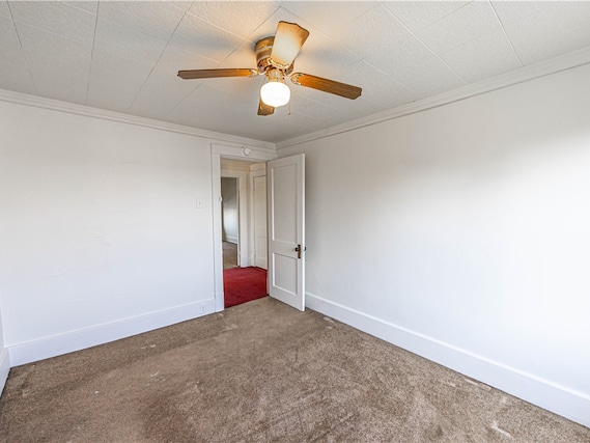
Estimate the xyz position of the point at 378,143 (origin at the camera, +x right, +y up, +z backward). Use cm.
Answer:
(87, 80, -271)

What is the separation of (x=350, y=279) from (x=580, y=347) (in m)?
1.82

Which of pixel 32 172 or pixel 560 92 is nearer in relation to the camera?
pixel 560 92

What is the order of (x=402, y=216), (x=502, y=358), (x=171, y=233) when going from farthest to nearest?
1. (x=171, y=233)
2. (x=402, y=216)
3. (x=502, y=358)

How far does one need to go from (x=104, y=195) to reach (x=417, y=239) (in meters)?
3.07

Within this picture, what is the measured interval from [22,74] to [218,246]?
2.27 m

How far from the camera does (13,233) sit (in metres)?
2.26

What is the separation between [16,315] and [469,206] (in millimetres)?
3893

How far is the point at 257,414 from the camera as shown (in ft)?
5.77

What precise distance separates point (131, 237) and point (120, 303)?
692 millimetres

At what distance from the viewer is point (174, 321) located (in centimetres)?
312

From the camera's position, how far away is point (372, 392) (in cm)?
195

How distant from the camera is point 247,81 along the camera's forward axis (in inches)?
76.6

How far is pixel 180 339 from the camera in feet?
9.03

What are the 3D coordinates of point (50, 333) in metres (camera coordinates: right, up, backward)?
(-2.21, -1.01, -2.43)

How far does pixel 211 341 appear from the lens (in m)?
2.70

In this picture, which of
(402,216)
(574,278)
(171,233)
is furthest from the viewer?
(171,233)

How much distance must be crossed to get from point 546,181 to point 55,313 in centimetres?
409

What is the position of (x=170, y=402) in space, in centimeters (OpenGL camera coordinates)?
(-88, -127, -189)

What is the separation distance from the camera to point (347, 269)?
3.08 meters

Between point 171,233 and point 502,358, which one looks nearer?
point 502,358

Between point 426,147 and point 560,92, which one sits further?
point 426,147

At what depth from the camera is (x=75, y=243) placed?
2530mm
